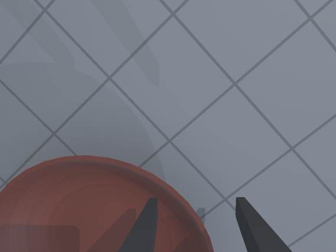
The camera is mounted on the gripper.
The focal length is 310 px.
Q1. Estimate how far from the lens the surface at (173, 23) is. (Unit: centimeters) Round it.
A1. Roughly 19 centimeters.

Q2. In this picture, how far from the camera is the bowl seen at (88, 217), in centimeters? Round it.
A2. Close to 22 centimeters.

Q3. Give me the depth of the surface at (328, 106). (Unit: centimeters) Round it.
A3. Somewhere near 19 centimeters.

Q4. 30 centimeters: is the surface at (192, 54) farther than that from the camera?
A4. no

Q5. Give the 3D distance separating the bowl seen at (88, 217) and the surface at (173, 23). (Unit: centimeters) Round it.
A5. Straight line: 15 centimeters.

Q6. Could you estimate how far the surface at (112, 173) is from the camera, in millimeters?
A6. That's 203 millimeters.

